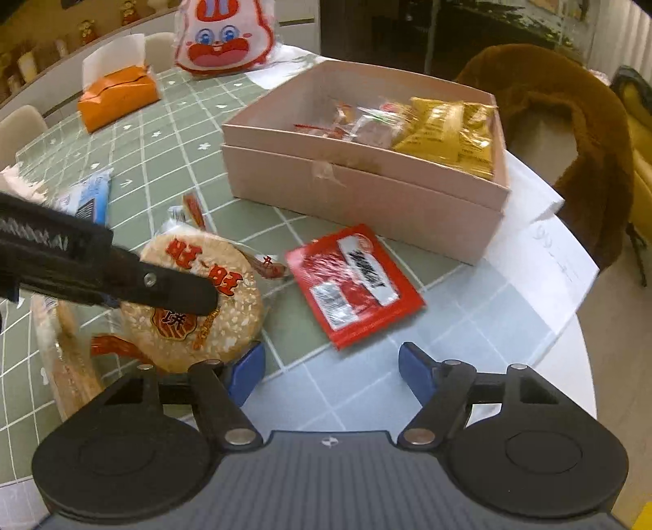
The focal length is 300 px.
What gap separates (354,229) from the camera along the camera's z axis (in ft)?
0.694

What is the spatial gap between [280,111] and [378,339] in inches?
8.75

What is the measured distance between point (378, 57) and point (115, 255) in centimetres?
260.0

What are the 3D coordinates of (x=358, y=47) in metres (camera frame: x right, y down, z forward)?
(0.254, -1.972, 2.086)

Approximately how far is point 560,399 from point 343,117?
31.9 cm

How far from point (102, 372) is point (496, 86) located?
80.0 centimetres

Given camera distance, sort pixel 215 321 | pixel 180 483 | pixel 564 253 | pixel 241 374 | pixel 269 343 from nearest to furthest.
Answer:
pixel 180 483, pixel 241 374, pixel 215 321, pixel 269 343, pixel 564 253

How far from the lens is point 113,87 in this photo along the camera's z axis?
1.191 ft

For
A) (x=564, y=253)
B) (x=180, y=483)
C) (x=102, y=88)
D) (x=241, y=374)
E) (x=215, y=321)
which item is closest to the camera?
(x=180, y=483)

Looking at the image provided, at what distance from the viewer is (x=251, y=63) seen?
47.0 cm

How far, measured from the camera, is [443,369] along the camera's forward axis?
0.325 ft

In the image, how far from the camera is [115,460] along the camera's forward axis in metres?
0.040

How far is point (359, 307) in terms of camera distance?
0.579ft

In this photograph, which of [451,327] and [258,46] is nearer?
[451,327]

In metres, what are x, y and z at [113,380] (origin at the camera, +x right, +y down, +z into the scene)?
(-0.139, 0.068, 0.152)

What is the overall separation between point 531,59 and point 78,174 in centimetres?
86.7

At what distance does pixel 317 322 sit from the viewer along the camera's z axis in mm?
179

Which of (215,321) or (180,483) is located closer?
(180,483)

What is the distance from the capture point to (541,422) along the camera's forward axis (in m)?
0.050

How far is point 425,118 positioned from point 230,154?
16.1 cm

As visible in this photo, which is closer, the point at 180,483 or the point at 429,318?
the point at 180,483

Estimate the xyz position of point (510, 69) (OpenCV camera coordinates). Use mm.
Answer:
(397, -452, 465)

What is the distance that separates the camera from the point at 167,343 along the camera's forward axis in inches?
5.09
